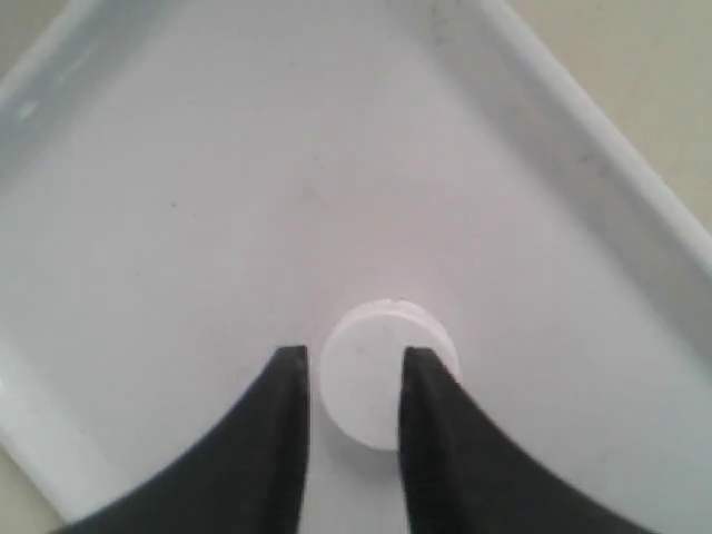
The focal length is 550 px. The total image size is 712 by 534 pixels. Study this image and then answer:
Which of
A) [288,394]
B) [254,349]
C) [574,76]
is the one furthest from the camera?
[254,349]

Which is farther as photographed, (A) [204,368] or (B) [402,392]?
(A) [204,368]

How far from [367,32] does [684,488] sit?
150mm

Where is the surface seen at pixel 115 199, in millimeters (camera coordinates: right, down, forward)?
(-72, -13, 166)

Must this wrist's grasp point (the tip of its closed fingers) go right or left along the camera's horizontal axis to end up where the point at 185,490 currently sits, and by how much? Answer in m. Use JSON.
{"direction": "left", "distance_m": 0.022}

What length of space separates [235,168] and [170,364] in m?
0.063

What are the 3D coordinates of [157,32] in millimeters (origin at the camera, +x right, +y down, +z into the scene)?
(-56, -60, 158)

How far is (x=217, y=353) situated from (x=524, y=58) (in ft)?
0.391

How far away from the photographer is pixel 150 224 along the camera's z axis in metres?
0.165

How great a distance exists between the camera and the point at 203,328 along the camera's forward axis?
16.4 centimetres

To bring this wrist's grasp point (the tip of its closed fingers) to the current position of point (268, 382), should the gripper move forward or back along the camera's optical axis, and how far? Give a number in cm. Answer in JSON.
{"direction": "back", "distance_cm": 2.2}

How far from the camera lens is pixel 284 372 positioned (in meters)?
0.102

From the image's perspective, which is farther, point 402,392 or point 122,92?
point 122,92

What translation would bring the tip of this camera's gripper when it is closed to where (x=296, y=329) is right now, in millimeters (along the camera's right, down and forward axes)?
(-18, -6, 40)

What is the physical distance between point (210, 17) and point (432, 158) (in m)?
0.074

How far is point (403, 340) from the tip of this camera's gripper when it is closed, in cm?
2.2

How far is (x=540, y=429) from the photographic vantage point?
0.152 metres

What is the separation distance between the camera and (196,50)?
0.518 ft

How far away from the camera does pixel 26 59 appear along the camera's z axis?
166mm

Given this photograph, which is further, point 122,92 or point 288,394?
point 122,92

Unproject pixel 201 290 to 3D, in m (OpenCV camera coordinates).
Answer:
(-0.045, 0.015, 0.164)

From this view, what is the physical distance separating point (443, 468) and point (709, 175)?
0.112 meters

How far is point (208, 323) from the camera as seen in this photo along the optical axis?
16.4cm

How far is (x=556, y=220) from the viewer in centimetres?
14.7

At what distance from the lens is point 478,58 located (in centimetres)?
14.5

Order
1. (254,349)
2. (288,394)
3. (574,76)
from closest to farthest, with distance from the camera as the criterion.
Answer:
(288,394) → (574,76) → (254,349)

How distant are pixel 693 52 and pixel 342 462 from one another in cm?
14.3
